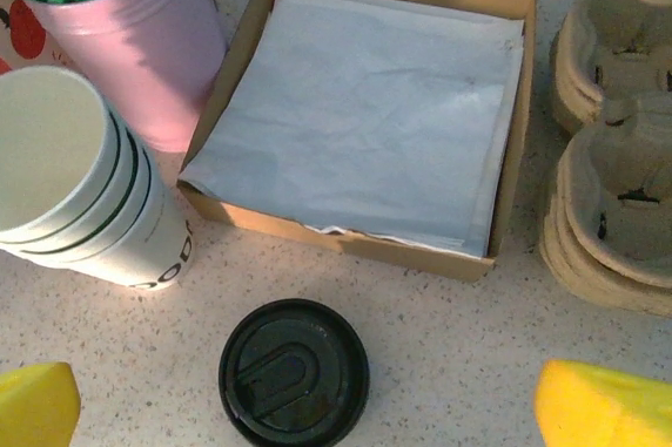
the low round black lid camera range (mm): 261
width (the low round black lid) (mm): 88
